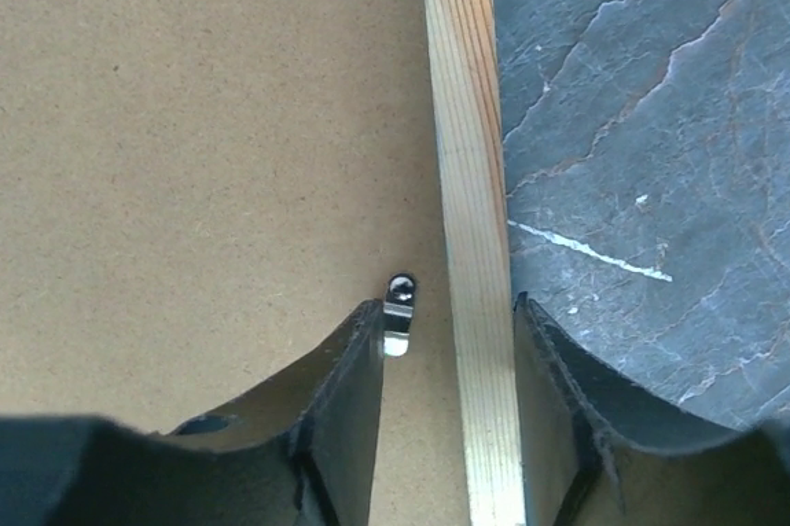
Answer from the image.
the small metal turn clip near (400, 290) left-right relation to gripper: left
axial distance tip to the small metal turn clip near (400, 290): 9 millimetres
